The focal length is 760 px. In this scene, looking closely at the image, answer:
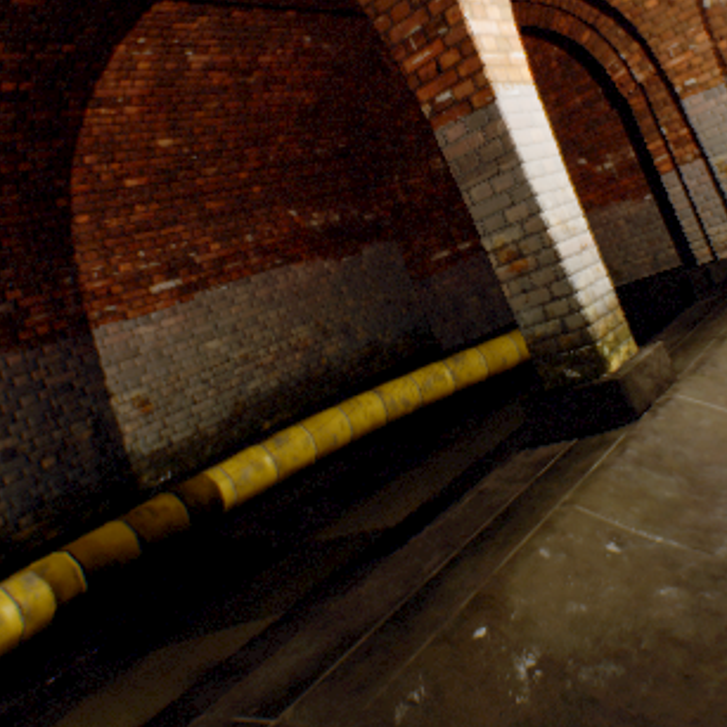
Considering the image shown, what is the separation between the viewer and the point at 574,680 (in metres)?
2.32

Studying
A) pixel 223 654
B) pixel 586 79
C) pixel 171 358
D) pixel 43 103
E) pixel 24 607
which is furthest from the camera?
pixel 586 79

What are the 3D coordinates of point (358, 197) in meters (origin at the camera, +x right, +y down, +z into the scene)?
(-0.04, -2.35, 10.29)

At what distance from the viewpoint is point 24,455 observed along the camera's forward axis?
6932 millimetres

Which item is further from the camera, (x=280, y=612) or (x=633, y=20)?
(x=633, y=20)

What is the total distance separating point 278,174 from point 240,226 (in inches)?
35.7

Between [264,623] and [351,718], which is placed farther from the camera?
[264,623]

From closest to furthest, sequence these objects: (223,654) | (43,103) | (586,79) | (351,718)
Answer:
(351,718), (223,654), (43,103), (586,79)

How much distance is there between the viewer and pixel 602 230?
30.6 feet

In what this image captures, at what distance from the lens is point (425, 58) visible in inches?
156

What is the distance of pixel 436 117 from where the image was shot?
4073 mm

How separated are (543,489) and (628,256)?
6.60 m

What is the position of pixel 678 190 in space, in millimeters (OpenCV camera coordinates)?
(3548, -1952, 7989)

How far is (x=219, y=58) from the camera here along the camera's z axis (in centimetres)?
774

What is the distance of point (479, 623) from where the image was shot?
2.53 m

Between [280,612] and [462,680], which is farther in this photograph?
[280,612]

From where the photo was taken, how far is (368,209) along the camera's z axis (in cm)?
1040

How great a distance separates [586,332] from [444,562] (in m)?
1.50

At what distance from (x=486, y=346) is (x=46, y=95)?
5253 millimetres

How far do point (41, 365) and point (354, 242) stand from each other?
14.2 feet

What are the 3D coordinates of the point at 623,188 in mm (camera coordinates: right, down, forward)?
(3269, -2207, 8950)

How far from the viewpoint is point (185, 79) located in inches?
301

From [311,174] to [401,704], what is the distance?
8128 millimetres
